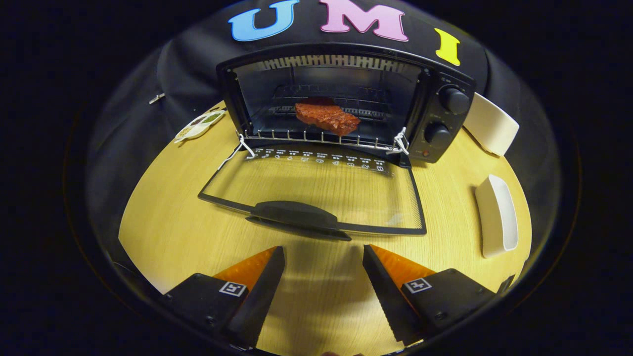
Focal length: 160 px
What is the distance between the camera and the point at (291, 108)?

10.7 in

Camera distance of the dark door handle at (295, 216)?

5.8 in

What distance separates the point at (306, 254) from the camera?

6.3 in

What's farther from the viewpoint: the point at (422, 173) or the point at (393, 148)?

the point at (422, 173)

